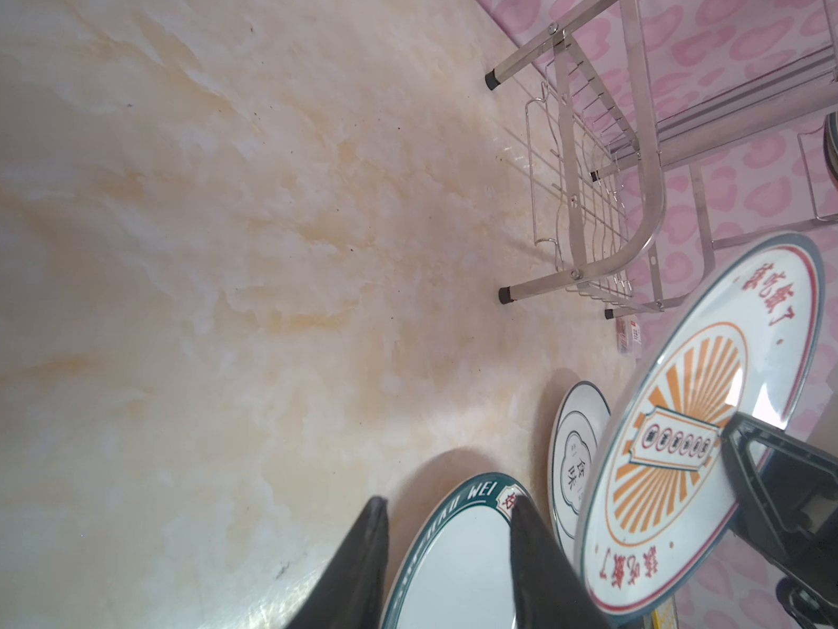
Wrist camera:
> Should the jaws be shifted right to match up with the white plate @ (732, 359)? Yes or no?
yes
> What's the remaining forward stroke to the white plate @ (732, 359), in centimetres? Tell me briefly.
About 8.5 cm, forward only.
